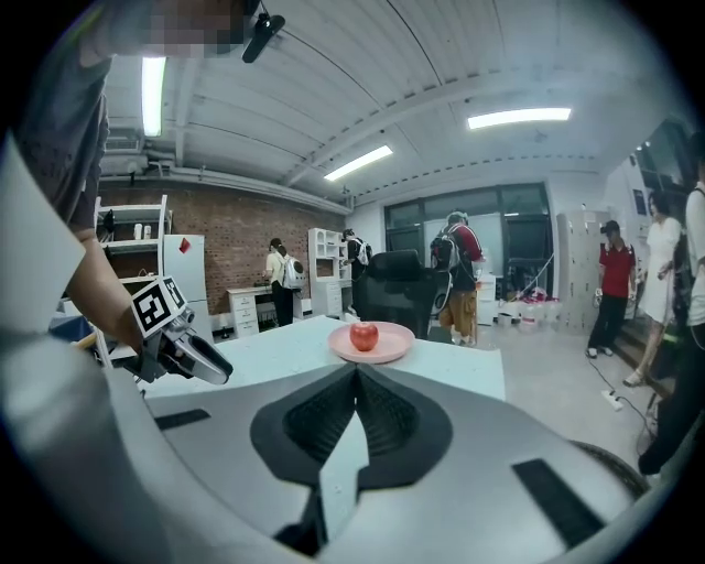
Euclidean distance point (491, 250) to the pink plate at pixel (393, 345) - 3.46 m
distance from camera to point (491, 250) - 2.69 m
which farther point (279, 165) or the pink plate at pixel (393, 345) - point (279, 165)
